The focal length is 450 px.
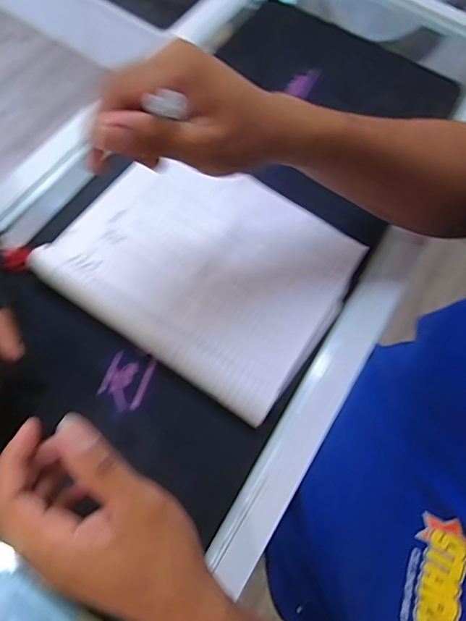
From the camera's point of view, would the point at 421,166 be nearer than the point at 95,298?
Yes

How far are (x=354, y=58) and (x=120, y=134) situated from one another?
441 mm

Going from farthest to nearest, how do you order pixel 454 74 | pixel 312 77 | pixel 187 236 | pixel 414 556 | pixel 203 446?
pixel 454 74 → pixel 312 77 → pixel 187 236 → pixel 203 446 → pixel 414 556

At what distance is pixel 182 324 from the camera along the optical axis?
0.403 meters

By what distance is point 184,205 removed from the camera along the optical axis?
0.459 meters

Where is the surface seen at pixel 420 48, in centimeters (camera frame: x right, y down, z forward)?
(27.5, -38.5, 66.1)

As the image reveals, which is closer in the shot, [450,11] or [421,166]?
[421,166]

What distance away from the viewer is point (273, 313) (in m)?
0.420

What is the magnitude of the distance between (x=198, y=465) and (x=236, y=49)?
0.509m

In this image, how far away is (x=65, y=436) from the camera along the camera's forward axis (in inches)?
10.06

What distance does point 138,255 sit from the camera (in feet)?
1.414

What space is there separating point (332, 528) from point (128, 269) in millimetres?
274

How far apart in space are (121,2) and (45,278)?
1.619m

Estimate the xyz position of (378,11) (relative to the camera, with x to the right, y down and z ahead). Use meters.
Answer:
(0.212, -0.436, 0.659)

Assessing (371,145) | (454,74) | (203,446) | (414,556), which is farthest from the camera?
(454,74)

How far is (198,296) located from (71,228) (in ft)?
0.452

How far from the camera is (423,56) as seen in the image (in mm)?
663

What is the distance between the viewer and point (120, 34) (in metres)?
1.685

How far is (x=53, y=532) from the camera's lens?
0.249 metres

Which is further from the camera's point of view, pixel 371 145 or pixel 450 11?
pixel 450 11

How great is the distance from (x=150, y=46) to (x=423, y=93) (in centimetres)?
142.3

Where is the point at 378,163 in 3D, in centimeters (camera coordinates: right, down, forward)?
(11.2, -11.3, 34.7)

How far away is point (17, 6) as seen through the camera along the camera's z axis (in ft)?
5.988
